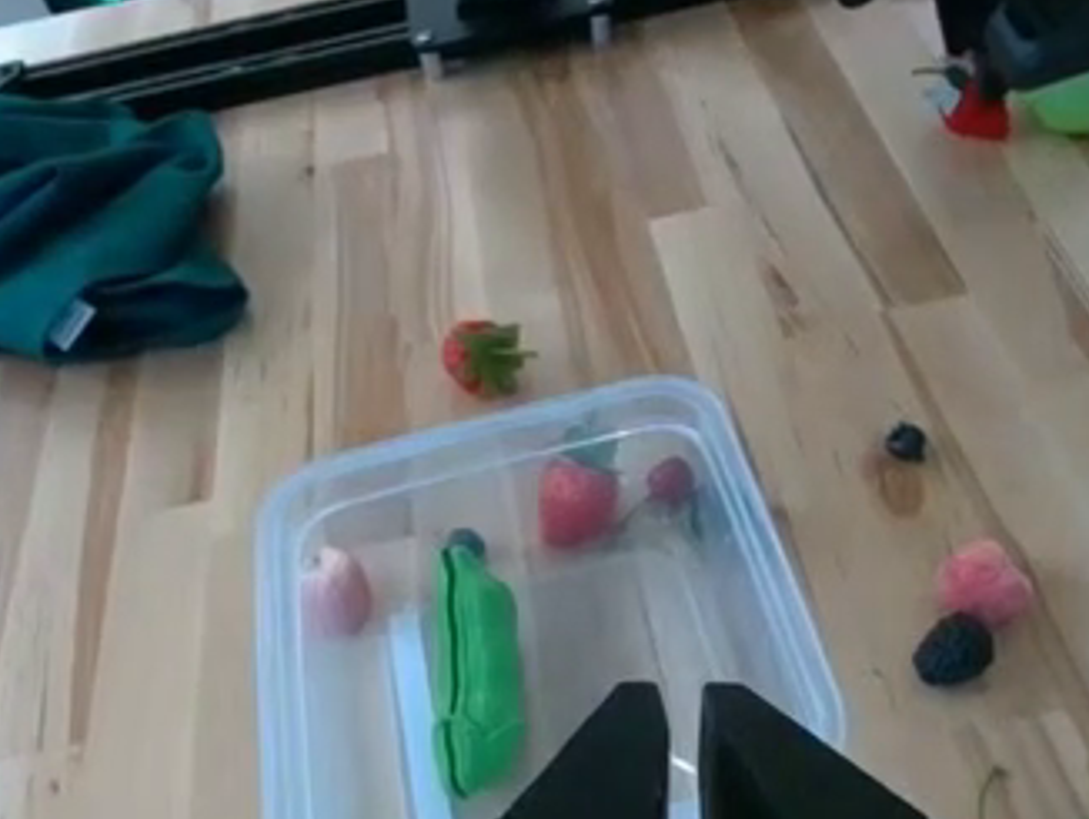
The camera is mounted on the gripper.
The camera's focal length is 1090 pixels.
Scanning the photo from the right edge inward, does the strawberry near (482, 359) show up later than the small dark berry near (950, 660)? yes
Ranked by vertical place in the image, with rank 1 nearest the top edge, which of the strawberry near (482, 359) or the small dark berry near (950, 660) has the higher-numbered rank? the small dark berry
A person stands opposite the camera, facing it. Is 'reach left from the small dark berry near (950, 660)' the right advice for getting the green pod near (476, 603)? no
